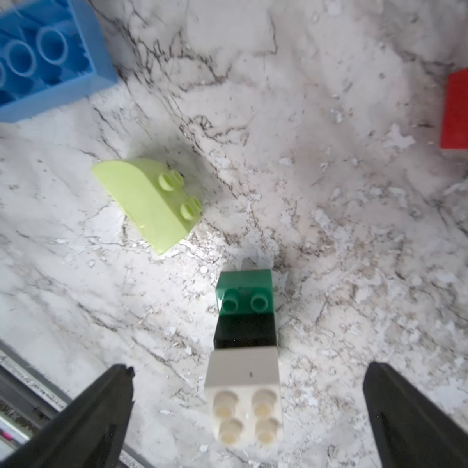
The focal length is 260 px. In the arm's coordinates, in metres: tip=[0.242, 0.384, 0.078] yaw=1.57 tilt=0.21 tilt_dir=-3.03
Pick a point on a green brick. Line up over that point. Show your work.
Green brick: at (245, 289)
Going straight down, the gripper lands at: (246, 309)
Gap right in the picture: about 0.000 m
Gap up in the picture: about 0.009 m
Picture right, in the arm's axes = (cos(yaw), sin(yaw)) = (cos(1.57), sin(1.57)) = (0.001, 1.000)
Picture up, in the arm's axes = (-sin(yaw), cos(yaw)) = (-1.000, 0.001)
Move = gap right * picture right + gap up * picture up = 0.000 * (0.001, 1.000) + 0.009 * (-1.000, 0.001) = (-0.009, 0.000) m
Goal = tip + move = (0.242, 0.384) + (-0.009, 0.000) = (0.233, 0.384) m
Length of the move = sqrt((-0.009)^2 + 0.000^2) = 0.009 m
Lined up before moving (within 0.02 m)? 0.009 < 0.02, so yes
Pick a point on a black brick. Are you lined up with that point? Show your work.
Black brick: at (245, 335)
Going straight down, the gripper lands at: (246, 309)
Gap right in the picture: about 0.000 m
Gap up in the picture: about -0.007 m
Picture right, in the arm's axes = (cos(yaw), sin(yaw)) = (cos(1.57), sin(1.57)) = (0.001, 1.000)
Picture up, in the arm's axes = (-sin(yaw), cos(yaw)) = (-1.000, 0.001)
Move = gap right * picture right + gap up * picture up = 0.000 * (0.001, 1.000) + (-0.007) * (-1.000, 0.001) = (0.007, 0.000) m
Goal = tip + move = (0.242, 0.384) + (0.007, 0.000) = (0.249, 0.384) m
Length of the move = sqrt(0.007^2 + 0.000^2) = 0.007 m
Lined up (within 0.02 m)? 0.007 < 0.02, so yes
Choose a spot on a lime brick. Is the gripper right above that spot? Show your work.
Lime brick: at (146, 202)
Going straight down, the gripper lands at: (246, 309)
Gap right in the picture: about -0.045 m
Gap up in the picture: about 0.055 m
Picture right, in the arm's axes = (cos(yaw), sin(yaw)) = (cos(1.57), sin(1.57)) = (0.001, 1.000)
Picture up, in the arm's axes = (-sin(yaw), cos(yaw)) = (-1.000, 0.001)
Move = gap right * picture right + gap up * picture up = -0.045 * (0.001, 1.000) + 0.055 * (-1.000, 0.001) = (-0.055, -0.045) m
Goal = tip + move = (0.242, 0.384) + (-0.055, -0.045) = (0.187, 0.339) m
Length of the move = sqrt((-0.055)^2 + (-0.045)^2) = 0.071 m
Lined up (within 0.02 m)? 0.071 >= 0.02, so no
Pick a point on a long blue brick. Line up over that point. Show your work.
Long blue brick: at (28, 60)
Going straight down, the gripper lands at: (246, 309)
Gap right in the picture: about -0.101 m
Gap up in the picture: about 0.113 m
Picture right, in the arm's axes = (cos(yaw), sin(yaw)) = (cos(1.57), sin(1.57)) = (0.001, 1.000)
Picture up, in the arm's axes = (-sin(yaw), cos(yaw)) = (-1.000, 0.001)
Move = gap right * picture right + gap up * picture up = -0.101 * (0.001, 1.000) + 0.113 * (-1.000, 0.001) = (-0.113, -0.101) m
Goal = tip + move = (0.242, 0.384) + (-0.113, -0.101) = (0.129, 0.283) m
Length of the move = sqrt((-0.113)^2 + (-0.101)^2) = 0.152 m
Lined up before moving (within 0.02 m)? 0.152 >= 0.02, so no
